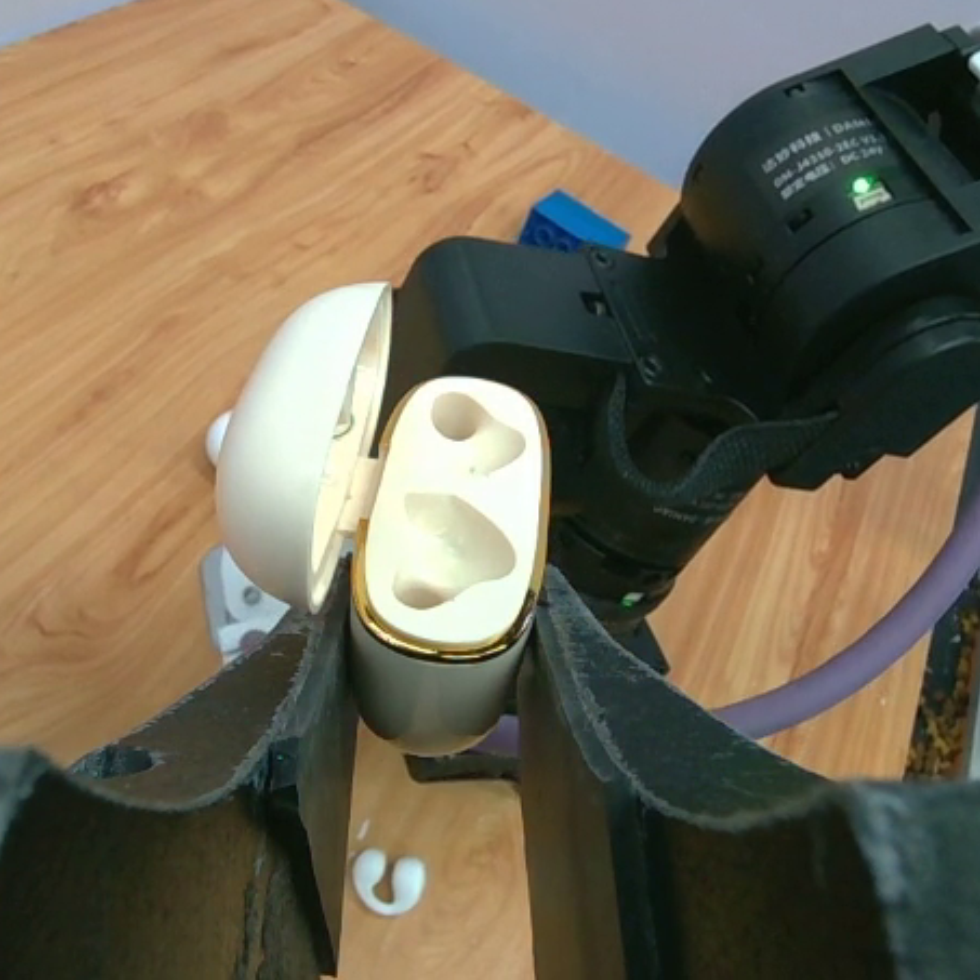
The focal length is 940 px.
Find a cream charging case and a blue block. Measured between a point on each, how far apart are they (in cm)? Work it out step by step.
Cream charging case: pixel (438, 505), depth ≈ 11.7 cm
Blue block: pixel (559, 213), depth ≈ 63.9 cm
Difference in the image plane ≈ 19.5 cm
Depth difference = 63.9 - 11.7 = 52.2 cm
Distance = √(difference in the image plane² + depth difference²) = √(19.5² + 52.2²) = 55.7 cm
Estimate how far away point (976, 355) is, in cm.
19.5
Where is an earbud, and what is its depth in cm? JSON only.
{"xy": [368, 870], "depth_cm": 36.0}
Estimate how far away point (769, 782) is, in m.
0.070
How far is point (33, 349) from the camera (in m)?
0.481
